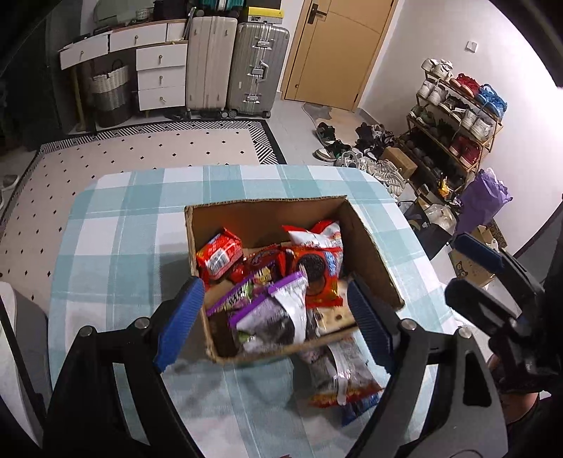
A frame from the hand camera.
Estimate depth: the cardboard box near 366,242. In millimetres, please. 242mm
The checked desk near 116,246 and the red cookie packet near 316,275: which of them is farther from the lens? the checked desk
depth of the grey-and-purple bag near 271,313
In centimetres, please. 16.5cm
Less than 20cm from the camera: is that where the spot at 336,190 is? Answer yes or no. no
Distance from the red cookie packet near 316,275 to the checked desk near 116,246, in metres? 0.284m
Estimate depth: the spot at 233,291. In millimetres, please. 210mm
